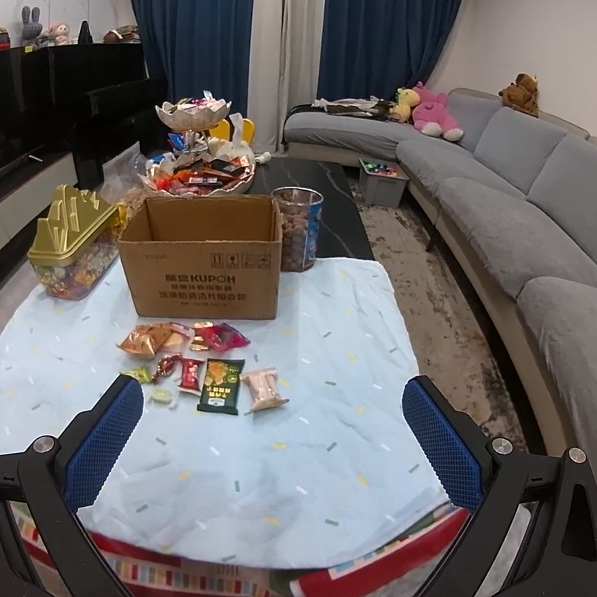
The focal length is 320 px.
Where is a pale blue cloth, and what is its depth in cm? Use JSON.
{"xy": [255, 489], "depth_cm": 29.8}
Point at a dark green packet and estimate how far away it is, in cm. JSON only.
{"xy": [221, 387], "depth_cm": 39.6}
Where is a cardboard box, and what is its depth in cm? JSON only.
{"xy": [206, 257], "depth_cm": 42.1}
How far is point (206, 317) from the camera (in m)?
0.502
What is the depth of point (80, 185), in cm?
165.1
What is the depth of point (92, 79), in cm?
165.7
